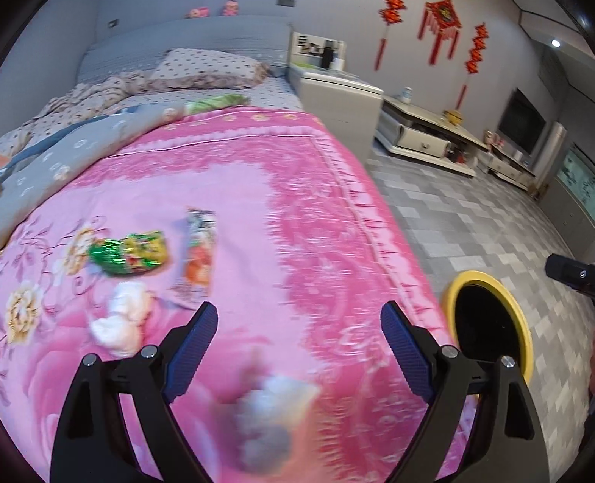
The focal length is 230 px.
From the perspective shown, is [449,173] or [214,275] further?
[449,173]

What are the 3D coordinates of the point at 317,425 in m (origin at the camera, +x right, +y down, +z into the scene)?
(0.015, 0.142, 0.137)

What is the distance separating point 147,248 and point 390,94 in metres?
2.627

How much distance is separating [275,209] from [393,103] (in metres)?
2.020

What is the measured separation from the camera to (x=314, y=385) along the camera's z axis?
0.528ft

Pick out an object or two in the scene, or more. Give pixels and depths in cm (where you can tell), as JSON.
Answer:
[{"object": "crumpled white tissue", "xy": [122, 319], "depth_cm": 15.3}, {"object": "grey flower-printed quilt", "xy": [72, 145]}, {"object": "polka-dot pillow", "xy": [208, 69], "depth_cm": 108.8}, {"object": "blurred pale wad", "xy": [269, 418], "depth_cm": 11.9}, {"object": "grey padded headboard", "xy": [185, 33]}]

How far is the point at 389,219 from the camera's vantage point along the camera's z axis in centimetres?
35.3

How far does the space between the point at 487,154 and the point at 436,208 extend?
225.6 cm

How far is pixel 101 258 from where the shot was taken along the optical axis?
185 mm

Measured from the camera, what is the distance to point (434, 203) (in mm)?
1434

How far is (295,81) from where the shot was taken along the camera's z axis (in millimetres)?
1093

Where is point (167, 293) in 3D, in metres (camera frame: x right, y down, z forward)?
(-0.124, 0.050, 0.195)

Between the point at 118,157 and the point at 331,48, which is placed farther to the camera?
the point at 331,48

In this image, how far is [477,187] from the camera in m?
1.949

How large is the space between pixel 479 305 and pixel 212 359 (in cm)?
49.8

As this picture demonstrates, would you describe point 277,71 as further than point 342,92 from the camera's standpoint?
Yes

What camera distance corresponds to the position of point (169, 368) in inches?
2.45

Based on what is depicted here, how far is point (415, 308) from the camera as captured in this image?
0.224m
